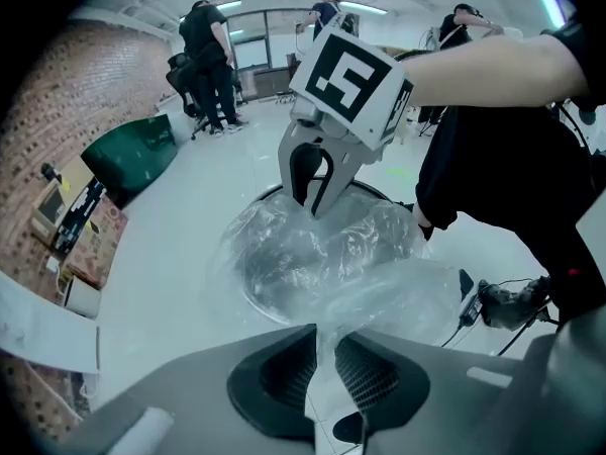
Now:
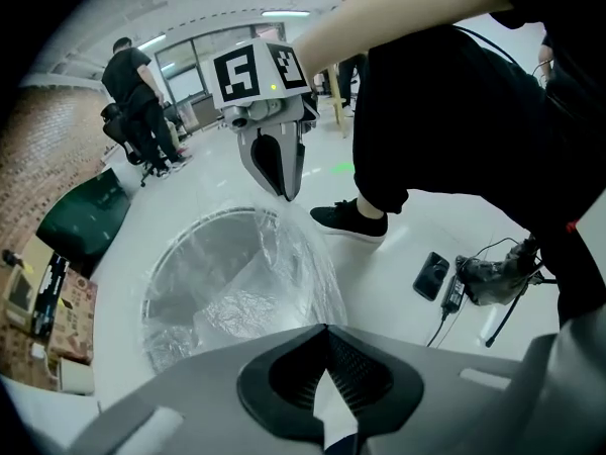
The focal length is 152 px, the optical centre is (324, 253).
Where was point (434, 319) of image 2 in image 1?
[451, 326]
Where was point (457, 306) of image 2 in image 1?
[472, 321]
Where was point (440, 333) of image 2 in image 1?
[453, 339]
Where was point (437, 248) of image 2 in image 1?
[467, 267]
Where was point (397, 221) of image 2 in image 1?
[437, 234]
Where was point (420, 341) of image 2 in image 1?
[432, 342]
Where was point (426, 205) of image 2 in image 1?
[465, 228]
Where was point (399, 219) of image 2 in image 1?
[439, 233]
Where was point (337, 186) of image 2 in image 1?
[390, 188]
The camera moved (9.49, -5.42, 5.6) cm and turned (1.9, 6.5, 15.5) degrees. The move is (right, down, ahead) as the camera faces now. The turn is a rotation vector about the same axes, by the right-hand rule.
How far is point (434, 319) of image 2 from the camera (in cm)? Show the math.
Same point in image 1: (451, 326)
Lens distortion: too large to triangulate
Depth by eye ≈ 36.9 cm
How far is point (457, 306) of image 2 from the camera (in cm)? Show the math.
Same point in image 1: (472, 321)
Lens distortion: too large to triangulate
Depth by eye ≈ 35.1 cm
